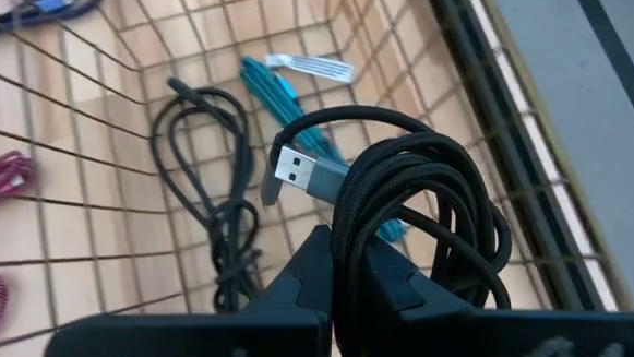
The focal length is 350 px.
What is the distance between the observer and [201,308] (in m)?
0.233

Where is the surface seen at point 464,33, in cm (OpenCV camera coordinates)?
(11.3, -11.1, 27.2)

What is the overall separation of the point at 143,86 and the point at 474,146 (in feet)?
0.828

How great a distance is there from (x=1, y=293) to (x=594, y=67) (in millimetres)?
1325

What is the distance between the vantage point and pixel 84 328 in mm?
34

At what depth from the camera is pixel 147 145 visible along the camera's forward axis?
0.257m

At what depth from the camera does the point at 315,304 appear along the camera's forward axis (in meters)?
0.061

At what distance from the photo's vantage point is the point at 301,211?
24.9 centimetres

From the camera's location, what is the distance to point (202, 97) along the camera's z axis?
0.847 ft

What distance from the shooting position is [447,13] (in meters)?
0.279

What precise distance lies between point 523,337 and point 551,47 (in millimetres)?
1247

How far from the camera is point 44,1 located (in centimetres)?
27.6

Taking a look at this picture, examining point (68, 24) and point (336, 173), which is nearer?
point (336, 173)

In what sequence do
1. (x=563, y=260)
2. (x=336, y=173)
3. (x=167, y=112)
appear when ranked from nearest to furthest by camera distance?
(x=336, y=173)
(x=563, y=260)
(x=167, y=112)

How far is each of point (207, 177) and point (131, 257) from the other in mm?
75

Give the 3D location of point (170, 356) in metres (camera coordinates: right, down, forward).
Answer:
(-0.015, 0.018, 0.035)

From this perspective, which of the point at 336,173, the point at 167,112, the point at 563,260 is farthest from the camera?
the point at 167,112

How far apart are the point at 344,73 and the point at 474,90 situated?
0.098m

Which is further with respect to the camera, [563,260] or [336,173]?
[563,260]

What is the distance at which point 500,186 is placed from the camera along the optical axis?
9.97 inches

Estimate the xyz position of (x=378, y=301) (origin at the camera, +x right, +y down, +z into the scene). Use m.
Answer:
(0.012, 0.025, 0.072)

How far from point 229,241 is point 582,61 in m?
1.193
